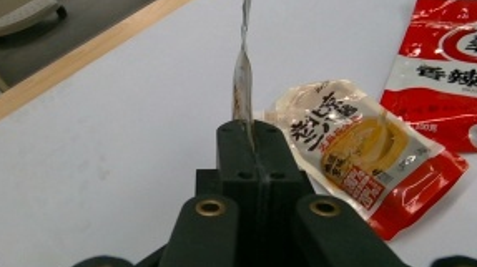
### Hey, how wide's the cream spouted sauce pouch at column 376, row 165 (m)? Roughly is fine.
0.09

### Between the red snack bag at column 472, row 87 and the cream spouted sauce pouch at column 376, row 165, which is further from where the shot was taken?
red snack bag

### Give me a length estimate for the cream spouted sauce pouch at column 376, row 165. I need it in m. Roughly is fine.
0.15

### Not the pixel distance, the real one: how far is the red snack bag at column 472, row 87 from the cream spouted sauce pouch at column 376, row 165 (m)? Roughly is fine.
0.13

